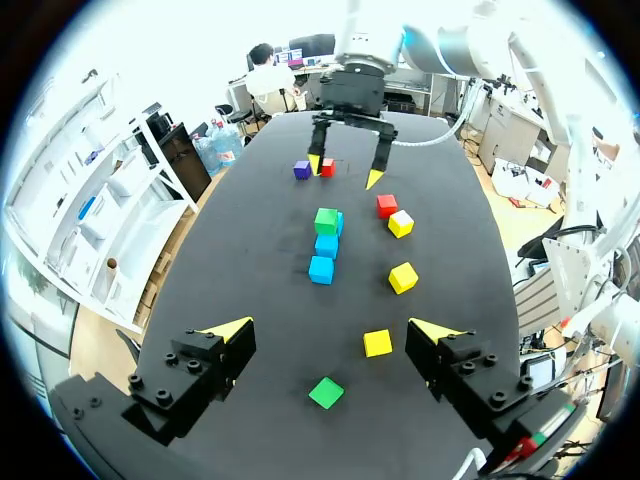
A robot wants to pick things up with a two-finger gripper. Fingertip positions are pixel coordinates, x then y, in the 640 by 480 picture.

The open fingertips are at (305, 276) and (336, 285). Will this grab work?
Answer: Yes

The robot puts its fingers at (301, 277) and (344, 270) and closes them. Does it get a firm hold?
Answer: Yes

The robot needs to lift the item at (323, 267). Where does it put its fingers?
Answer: [[306, 271], [340, 275]]

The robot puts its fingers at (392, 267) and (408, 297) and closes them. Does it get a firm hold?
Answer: Yes

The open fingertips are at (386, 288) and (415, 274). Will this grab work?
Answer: Yes

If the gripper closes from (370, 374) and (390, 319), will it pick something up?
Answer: Yes

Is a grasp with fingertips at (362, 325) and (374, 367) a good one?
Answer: Yes

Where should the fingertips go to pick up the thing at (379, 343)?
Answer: [[356, 347], [394, 342]]

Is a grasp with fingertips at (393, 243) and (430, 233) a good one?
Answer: No

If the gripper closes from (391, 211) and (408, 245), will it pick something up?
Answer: No

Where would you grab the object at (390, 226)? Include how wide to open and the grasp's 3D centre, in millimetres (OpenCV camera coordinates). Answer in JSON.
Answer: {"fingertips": [[383, 237], [414, 217]], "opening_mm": 77, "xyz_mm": [123, -31, 355]}

